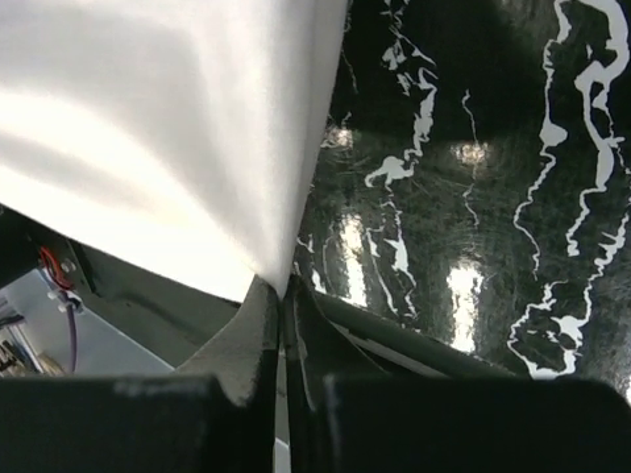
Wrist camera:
I'd like to know which is nearer the camera: the shirt at [153, 121] or the point at [287, 245]. Looks like the point at [287, 245].
camera distance: the point at [611, 117] less than the point at [355, 207]? True or false? true
what is distance of the point at [489, 119] to the camera
[centimeters] 15.7 centimetres or so.
What's the depth of the point at [593, 170] in this frame? [centimeters] 14.6 centimetres from the camera.
dist the point at [355, 207] to the shirt at [153, 121]? [centimeters] The distance is about 8.5 centimetres.
What's the z-distance of the point at [3, 177] from the camera? [centimeters] Close to 23.3 centimetres.
